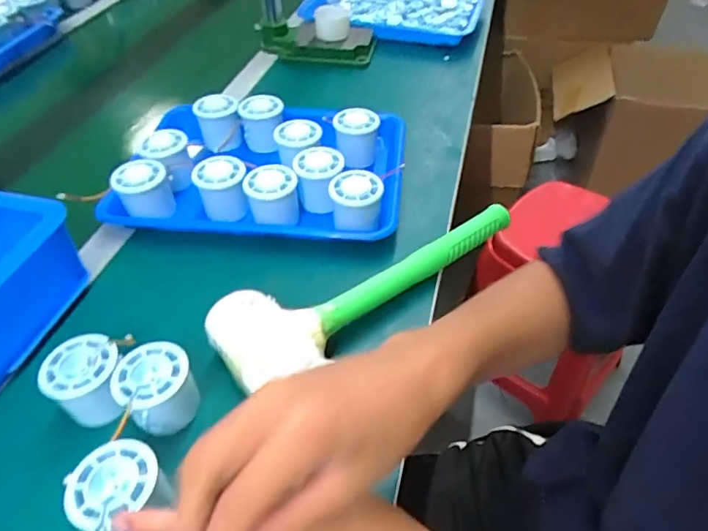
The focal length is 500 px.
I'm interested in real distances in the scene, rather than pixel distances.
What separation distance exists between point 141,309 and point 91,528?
0.30m

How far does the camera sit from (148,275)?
571 mm

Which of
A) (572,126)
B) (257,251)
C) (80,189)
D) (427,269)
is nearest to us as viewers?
(427,269)

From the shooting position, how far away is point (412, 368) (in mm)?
273

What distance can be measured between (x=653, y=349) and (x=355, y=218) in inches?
11.63

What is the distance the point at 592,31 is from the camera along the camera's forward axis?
1455mm

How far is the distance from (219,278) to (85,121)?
0.70m

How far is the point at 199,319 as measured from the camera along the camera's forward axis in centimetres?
57.9

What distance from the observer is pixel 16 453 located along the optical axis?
44.3 cm

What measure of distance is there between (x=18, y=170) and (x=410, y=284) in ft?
3.35

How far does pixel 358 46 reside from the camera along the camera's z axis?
2.758 feet

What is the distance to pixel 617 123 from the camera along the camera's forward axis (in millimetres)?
1382

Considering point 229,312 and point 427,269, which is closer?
point 229,312

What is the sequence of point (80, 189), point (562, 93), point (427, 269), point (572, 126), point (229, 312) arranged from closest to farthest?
point (229, 312), point (427, 269), point (80, 189), point (562, 93), point (572, 126)

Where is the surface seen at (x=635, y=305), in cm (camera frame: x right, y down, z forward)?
(19.6, 2.8, 34.4)

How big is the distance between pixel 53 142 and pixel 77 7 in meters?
0.29

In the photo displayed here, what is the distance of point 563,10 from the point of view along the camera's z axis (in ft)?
4.65

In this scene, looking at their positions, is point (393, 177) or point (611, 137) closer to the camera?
point (393, 177)

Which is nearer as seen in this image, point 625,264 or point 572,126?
point 625,264

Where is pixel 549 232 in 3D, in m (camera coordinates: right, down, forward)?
(0.415, -0.069, 1.049)

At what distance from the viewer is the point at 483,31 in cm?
87.8

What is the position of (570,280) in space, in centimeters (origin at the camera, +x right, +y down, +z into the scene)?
(16.2, 1.1, 37.2)

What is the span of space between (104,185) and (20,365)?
89.6cm
